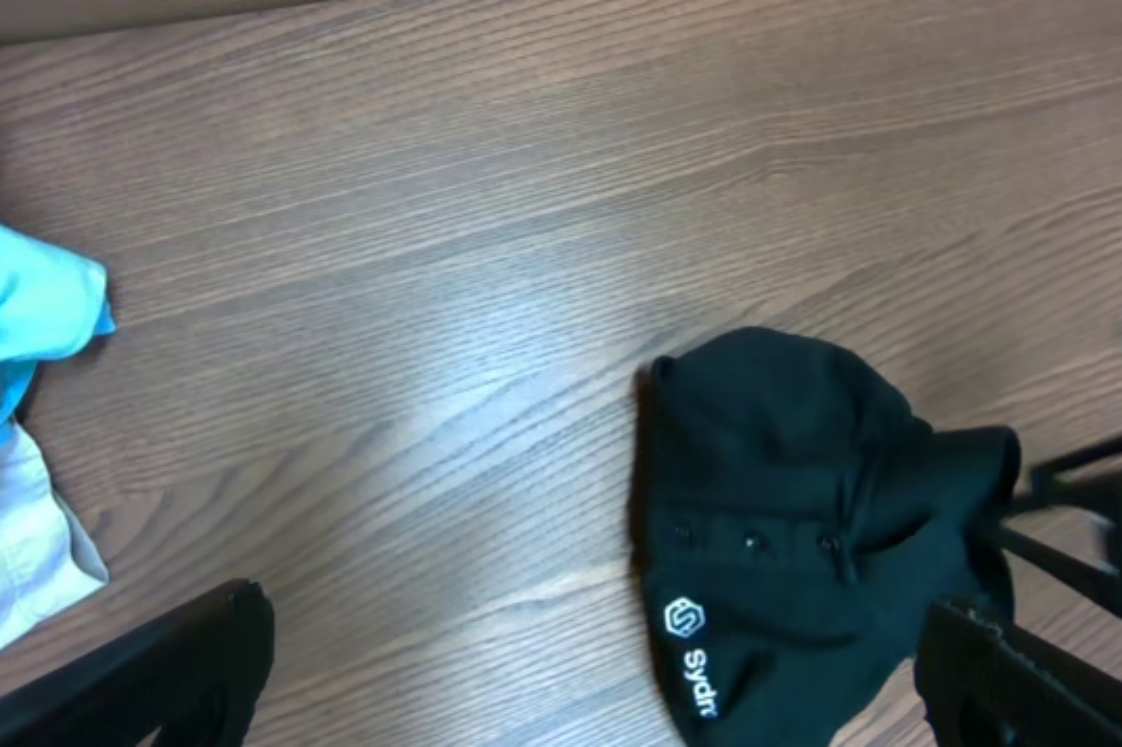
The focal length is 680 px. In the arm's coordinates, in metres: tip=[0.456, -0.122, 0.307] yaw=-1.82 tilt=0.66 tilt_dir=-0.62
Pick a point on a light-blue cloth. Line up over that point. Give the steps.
Light-blue cloth: at (32, 289)
Going straight down, the gripper lands at: (449, 512)
Gap right in the image ~ -0.194 m
Gap up in the image ~ 0.102 m
Image right, in the arm's axes = (cos(yaw), sin(yaw)) = (cos(-1.82), sin(-1.82)) = (-0.247, -0.969)
Image up, in the arm's axes = (-sin(yaw), cos(yaw)) = (0.969, -0.247)
Move = gap right * image right + gap up * image up = -0.194 * (-0.247, -0.969) + 0.102 * (0.969, -0.247) = (0.147, 0.163) m
Target = tip + move = (0.456, -0.122) + (0.147, 0.163) = (0.603, 0.041) m
Length of the move = sqrt(0.147**2 + 0.163**2) = 0.219 m
Lined up already (within 0.02 m)? 0.219 >= 0.02, so no
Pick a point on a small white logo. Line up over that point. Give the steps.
Small white logo: at (683, 609)
Going straight down, the gripper lands at: (449, 512)
Gap right in the image ~ 0.132 m
Gap up in the image ~ -0.054 m
Image right, in the arm's axes = (cos(yaw), sin(yaw)) = (cos(-1.82), sin(-1.82)) = (-0.247, -0.969)
Image up, in the arm's axes = (-sin(yaw), cos(yaw)) = (0.969, -0.247)
Move = gap right * image right + gap up * image up = 0.132 * (-0.247, -0.969) + (-0.054) * (0.969, -0.247) = (-0.085, -0.115) m
Target = tip + move = (0.456, -0.122) + (-0.085, -0.115) = (0.371, -0.237) m
Length of the move = sqrt((-0.085)**2 + (-0.115)**2) = 0.143 m
Lined up already (within 0.02 m)? 0.143 >= 0.02, so no
